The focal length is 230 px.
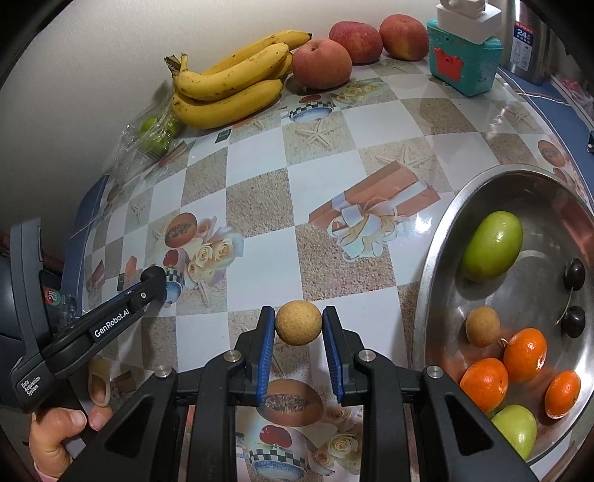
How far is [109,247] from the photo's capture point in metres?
0.284

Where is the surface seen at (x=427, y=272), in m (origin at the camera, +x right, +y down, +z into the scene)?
(0.072, 0.009, 0.110)

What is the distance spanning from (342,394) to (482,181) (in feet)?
0.500

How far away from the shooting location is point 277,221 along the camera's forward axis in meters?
0.189

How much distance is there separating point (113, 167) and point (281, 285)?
385 mm

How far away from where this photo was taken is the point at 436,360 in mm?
108

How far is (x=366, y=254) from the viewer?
0.157m

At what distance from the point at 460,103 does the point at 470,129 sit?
0.159 feet

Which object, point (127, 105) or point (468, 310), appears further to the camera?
point (127, 105)

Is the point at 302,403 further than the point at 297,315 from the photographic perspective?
Yes

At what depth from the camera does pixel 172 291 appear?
0.685 ft

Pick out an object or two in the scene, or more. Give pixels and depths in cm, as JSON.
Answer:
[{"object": "steel bowl", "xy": [438, 237], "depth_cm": 11.3}]

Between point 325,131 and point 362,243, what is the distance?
12.2 centimetres

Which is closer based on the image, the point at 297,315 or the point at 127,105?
the point at 297,315

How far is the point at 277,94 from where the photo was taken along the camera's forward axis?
229 millimetres

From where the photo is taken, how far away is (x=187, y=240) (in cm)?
22.0

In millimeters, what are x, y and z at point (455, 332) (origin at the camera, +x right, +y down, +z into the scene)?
(108, 52, 119)

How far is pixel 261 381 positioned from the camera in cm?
6.8
